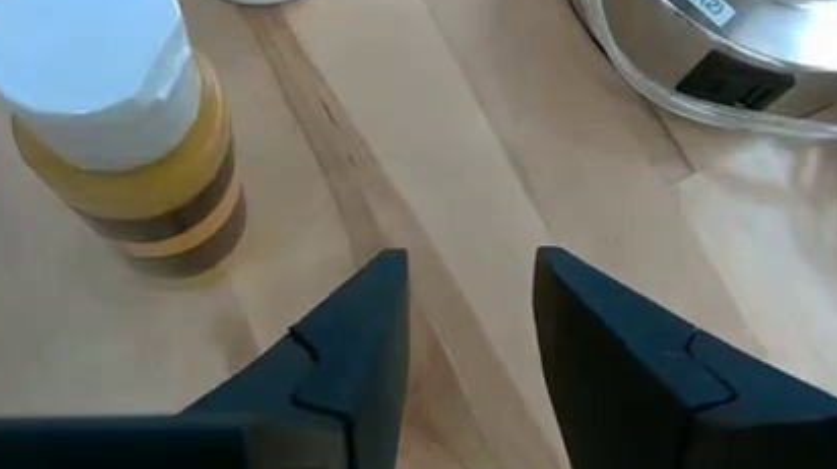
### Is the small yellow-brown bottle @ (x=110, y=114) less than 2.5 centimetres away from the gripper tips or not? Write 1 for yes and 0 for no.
0

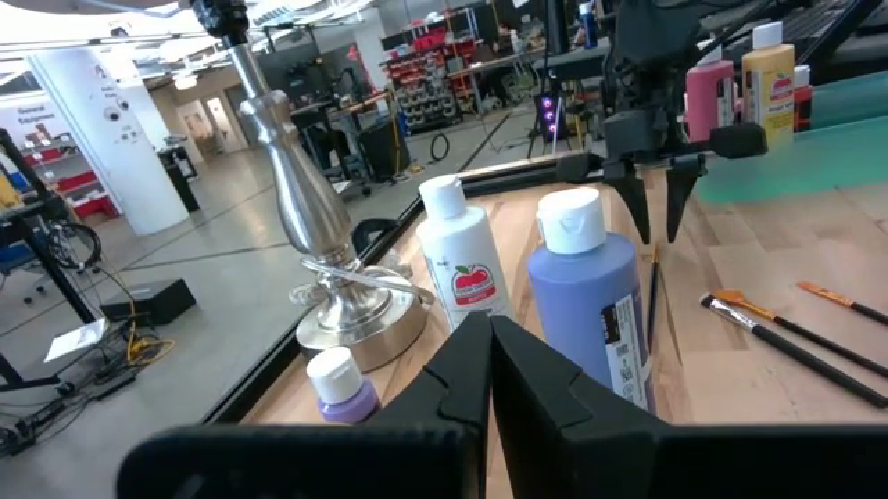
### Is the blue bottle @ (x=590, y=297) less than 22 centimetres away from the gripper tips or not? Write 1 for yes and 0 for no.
1

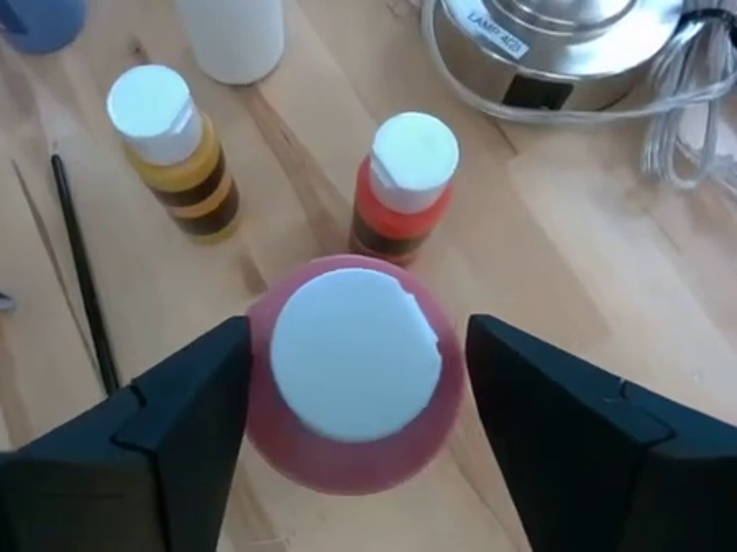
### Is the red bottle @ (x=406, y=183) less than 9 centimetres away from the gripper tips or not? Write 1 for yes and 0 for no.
1

